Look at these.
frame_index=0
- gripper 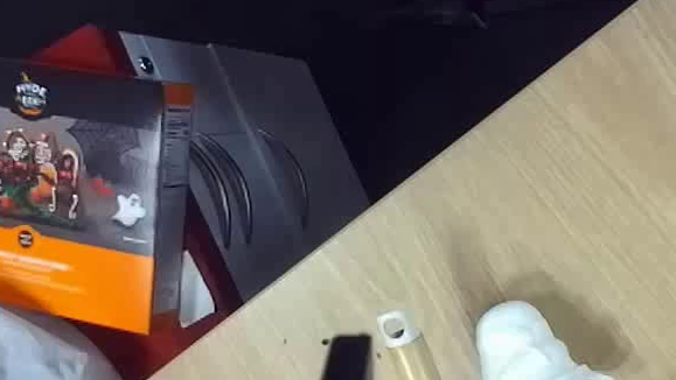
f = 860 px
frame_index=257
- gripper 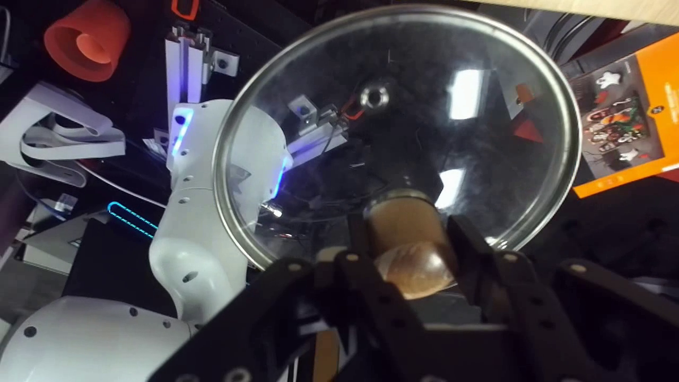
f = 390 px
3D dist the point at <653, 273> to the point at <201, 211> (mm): 2688
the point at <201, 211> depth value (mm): 447
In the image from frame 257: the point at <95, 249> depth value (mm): 633
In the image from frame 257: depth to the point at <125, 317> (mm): 363
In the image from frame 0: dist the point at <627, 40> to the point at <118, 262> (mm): 558
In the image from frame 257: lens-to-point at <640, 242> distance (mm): 2037
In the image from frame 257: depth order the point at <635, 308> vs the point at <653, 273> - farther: point at <653, 273>
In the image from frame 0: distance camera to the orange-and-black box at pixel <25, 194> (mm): 929
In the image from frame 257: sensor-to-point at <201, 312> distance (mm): 425
